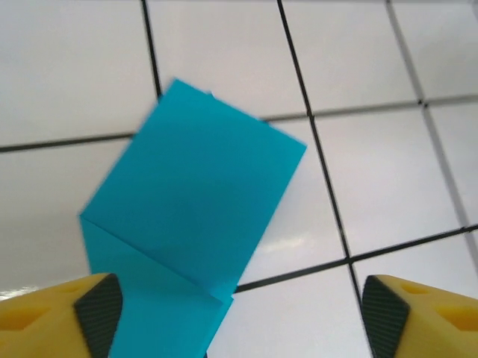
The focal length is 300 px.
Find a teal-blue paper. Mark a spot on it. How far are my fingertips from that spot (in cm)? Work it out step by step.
Where the fingertips would meet: pixel (242, 288), depth ~ 9.4 cm
Teal-blue paper: pixel (176, 219), depth ~ 16.2 cm
Forward = object depth - fingertip depth = 16.2 - 9.4 = 6.8 cm
Right of the fingertips ~ -3.5 cm
Down from the fingertips ~ -1.3 cm
Distance = sqrt(forward**2 + right**2 + down**2) = sqrt(6.8**2 + (-3.5)**2 + (-1.3)**2) = 7.8 cm
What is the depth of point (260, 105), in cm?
19.9
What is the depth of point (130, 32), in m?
0.19
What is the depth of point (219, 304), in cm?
15.4
